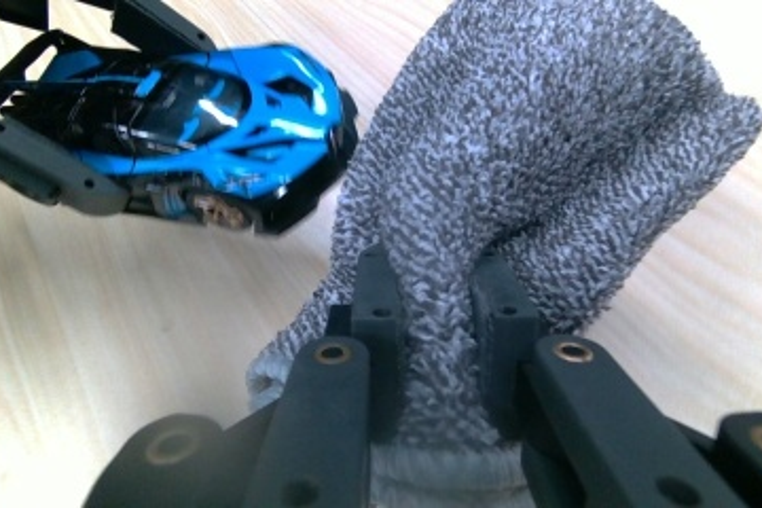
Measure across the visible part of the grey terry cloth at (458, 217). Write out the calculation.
True size ≈ 6.7 cm
Edges: (356, 155), (601, 305)
Apparent size = sqrt((601 - 356)^2 + (305 - 155)^2) = 287 px
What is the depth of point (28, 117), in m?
0.168
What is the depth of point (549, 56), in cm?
9.2
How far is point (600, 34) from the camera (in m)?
0.091
